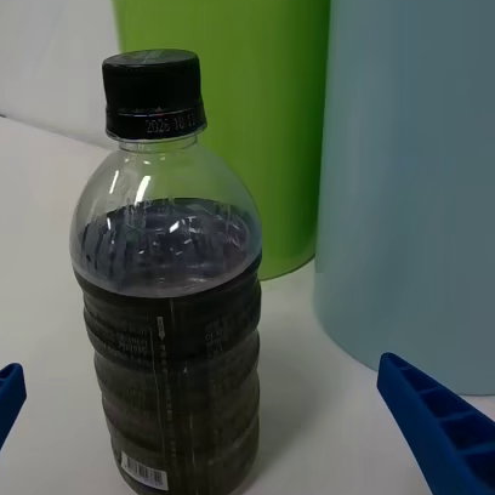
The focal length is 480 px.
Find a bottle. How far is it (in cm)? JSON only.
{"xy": [168, 294], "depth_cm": 14.5}
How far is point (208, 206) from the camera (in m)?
0.152
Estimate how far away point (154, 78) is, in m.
0.135
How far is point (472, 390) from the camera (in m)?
0.248
